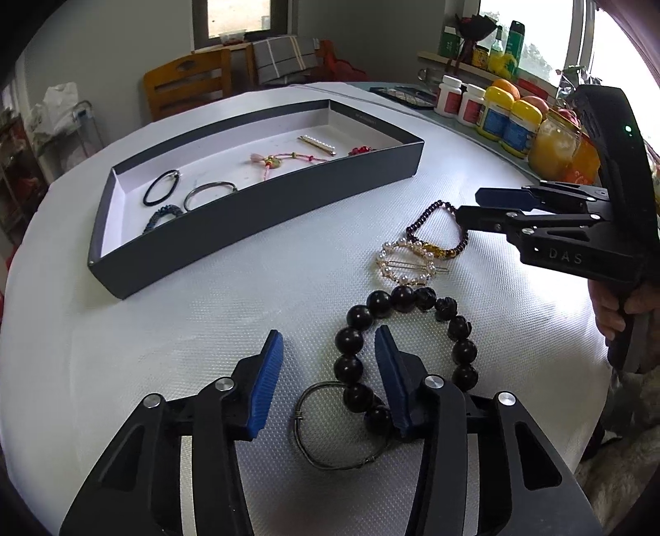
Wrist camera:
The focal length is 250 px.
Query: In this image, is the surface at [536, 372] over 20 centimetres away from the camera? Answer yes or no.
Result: no
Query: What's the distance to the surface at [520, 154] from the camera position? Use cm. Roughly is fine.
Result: I'd say 33 centimetres.
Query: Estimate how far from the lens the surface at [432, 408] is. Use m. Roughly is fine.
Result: Looks like 0.07 metres.
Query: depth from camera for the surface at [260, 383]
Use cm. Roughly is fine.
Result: 8 centimetres or so.
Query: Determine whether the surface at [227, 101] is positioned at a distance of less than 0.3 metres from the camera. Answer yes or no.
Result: no
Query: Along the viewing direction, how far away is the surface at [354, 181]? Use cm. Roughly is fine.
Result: It's roughly 20 centimetres from the lens.
